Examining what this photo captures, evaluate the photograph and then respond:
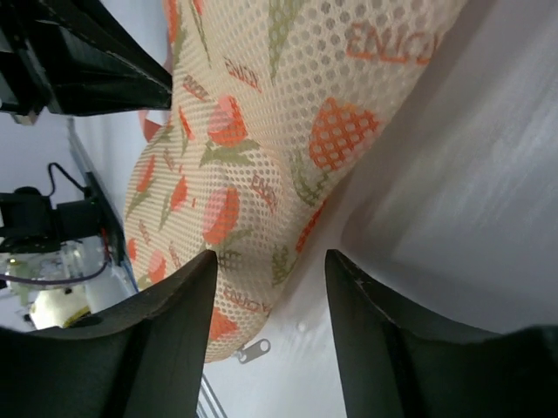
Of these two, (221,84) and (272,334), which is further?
(272,334)

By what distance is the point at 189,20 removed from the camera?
14.5cm

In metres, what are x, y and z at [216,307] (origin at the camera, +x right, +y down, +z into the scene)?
(-0.030, 0.046, 0.163)

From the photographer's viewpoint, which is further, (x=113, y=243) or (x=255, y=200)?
(x=113, y=243)

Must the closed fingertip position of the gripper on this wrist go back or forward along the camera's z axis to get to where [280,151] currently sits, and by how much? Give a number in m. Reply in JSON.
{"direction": "back", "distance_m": 0.029}

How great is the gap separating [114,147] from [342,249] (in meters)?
0.397

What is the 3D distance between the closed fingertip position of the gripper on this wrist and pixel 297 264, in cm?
3.6

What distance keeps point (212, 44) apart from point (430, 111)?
0.084 metres

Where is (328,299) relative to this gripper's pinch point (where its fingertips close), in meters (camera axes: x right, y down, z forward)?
(0.026, 0.019, 0.003)

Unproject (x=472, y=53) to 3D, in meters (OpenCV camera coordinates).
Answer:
(0.055, -0.045, 0.096)

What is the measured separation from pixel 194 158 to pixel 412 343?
15.1cm

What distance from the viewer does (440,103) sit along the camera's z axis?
106 millimetres

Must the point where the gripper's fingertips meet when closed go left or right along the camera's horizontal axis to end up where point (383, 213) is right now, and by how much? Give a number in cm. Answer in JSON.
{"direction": "right", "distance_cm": 4.4}

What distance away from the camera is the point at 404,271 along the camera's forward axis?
12.8cm

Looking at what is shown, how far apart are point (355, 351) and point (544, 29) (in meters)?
0.097

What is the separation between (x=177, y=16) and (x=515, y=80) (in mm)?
141

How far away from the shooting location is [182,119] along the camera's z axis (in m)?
0.191

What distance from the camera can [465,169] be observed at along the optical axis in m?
0.104

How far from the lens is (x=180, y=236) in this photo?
0.190 metres

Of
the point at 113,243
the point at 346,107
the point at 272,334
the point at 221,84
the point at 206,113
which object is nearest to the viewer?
the point at 346,107

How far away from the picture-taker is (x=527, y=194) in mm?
92

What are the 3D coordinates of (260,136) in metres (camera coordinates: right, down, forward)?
(-0.007, -0.029, 0.131)

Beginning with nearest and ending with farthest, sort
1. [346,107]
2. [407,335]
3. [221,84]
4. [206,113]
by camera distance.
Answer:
1. [407,335]
2. [346,107]
3. [221,84]
4. [206,113]

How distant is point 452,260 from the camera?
0.369ft

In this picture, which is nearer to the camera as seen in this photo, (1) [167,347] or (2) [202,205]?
(1) [167,347]

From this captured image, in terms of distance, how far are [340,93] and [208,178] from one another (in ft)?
0.300

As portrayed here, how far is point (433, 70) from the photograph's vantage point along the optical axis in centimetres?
10.6
